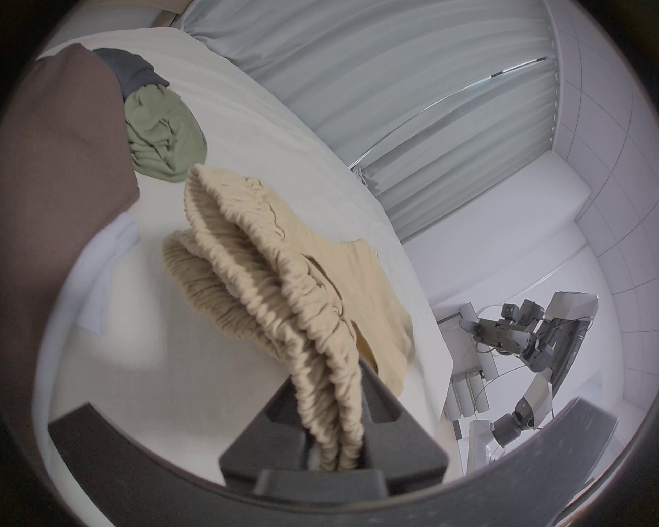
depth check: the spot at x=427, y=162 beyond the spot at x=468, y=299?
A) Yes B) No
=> B
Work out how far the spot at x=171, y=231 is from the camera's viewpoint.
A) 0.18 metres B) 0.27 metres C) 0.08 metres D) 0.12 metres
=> D
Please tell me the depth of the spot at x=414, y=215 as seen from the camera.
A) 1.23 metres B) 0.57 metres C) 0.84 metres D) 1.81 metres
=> D
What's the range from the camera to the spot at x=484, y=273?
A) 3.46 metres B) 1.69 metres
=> B
